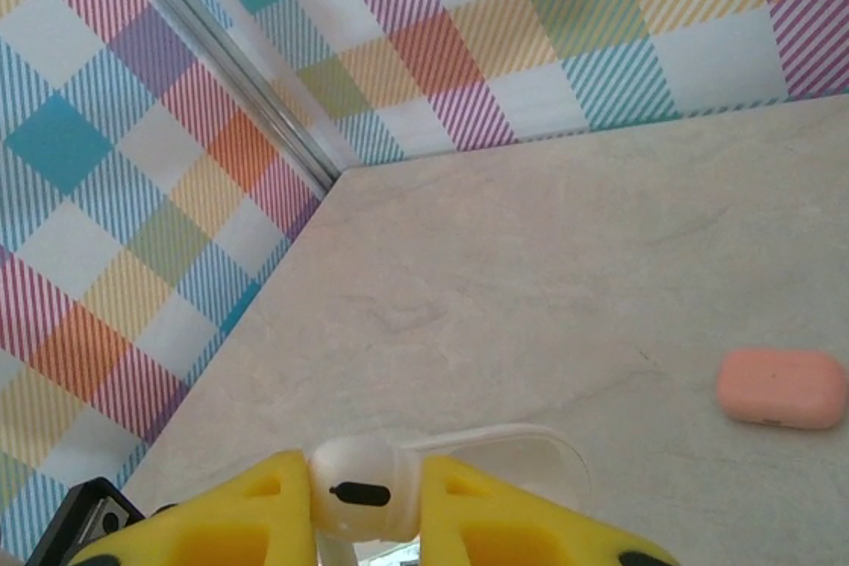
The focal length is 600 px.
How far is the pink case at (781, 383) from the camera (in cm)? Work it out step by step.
True span ≈ 4.5 cm
Edge pixels: (780, 427), (783, 349)
Span in pixels = √((783 − 780)² + (427 − 349)²) = 78 px
Depth = focal length × true span ÷ span in pixels = 600 × 4.5 ÷ 78 = 34.6 cm
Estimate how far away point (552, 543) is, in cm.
6.8
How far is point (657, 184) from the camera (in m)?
0.508
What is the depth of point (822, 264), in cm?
37.8
